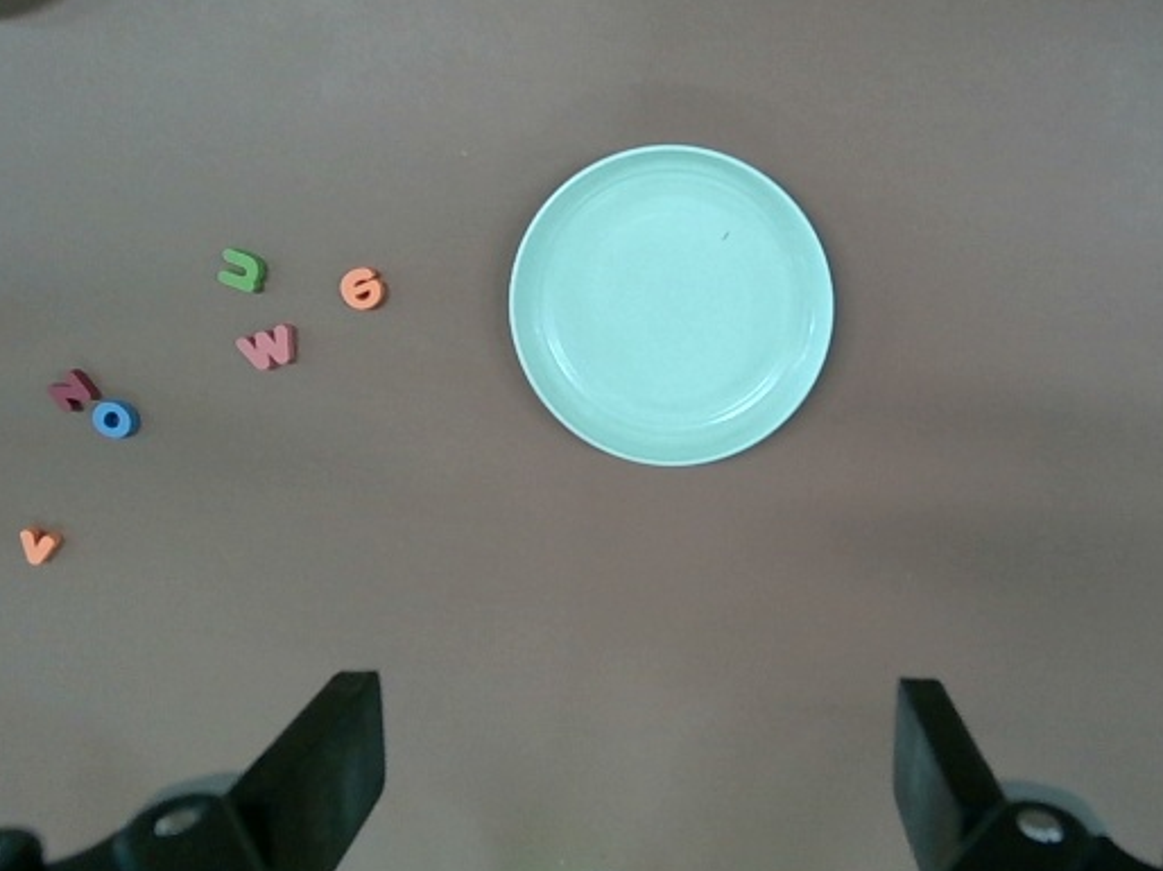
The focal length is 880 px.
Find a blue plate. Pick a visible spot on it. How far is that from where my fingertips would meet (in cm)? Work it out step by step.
Where the fingertips would meet: pixel (647, 697), depth ≈ 16.4 cm
Blue plate: pixel (670, 295), depth ≈ 55.6 cm
Ahead = object depth - fingertip depth = 55.6 - 16.4 = 39.2 cm
Right of the fingertips ≈ -1.1 cm
Down from the fingertips ≈ -11.3 cm
Straight-line distance = √(ahead² + right² + down²) = √(39.2² + (-1.1)² + (-11.3)²) = 40.8 cm
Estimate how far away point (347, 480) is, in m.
0.593
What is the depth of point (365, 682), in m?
0.144
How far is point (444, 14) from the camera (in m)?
0.523
